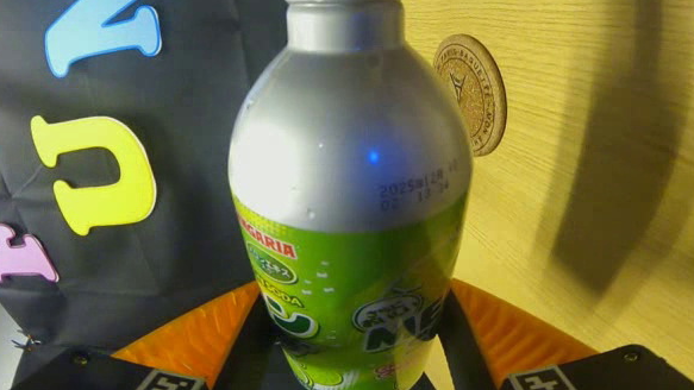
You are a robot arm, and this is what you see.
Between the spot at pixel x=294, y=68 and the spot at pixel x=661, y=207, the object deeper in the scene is the spot at pixel x=661, y=207.
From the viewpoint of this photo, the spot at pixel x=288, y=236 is 9.0 cm away.
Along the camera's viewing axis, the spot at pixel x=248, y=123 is 8.8 cm out.
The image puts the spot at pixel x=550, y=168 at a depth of 24.8 cm.
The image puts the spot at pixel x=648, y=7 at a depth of 12.2 cm.
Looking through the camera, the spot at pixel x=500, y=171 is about 31.0 cm away.
